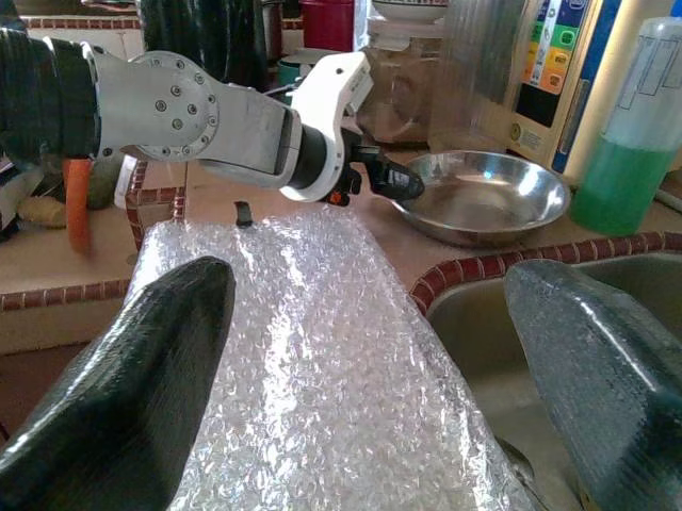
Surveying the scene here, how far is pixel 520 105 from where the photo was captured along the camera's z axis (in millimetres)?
476

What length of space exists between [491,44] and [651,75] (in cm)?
17.2

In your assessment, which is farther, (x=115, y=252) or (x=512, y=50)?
(x=115, y=252)

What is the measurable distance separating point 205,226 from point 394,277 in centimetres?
17.3

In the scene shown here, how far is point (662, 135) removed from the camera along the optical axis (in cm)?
33.9

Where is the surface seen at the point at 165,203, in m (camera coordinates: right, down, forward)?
(-0.180, -0.047, 0.437)

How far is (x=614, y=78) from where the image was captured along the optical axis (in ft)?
1.196

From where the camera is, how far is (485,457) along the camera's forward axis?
0.607 feet

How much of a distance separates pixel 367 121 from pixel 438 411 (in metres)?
0.434

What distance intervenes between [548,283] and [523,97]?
453 mm

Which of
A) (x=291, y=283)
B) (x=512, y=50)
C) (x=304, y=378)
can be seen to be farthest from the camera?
(x=512, y=50)

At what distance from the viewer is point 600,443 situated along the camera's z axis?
68 mm

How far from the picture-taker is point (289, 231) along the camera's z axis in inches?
13.90

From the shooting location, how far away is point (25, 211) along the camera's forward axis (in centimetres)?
60.9

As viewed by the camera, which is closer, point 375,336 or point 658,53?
point 375,336

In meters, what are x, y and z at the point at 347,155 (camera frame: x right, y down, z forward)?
(0.005, -0.079, 0.363)

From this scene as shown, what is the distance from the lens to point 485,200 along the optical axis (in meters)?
0.445

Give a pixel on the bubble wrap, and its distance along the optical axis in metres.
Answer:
(310, 373), 0.227 metres
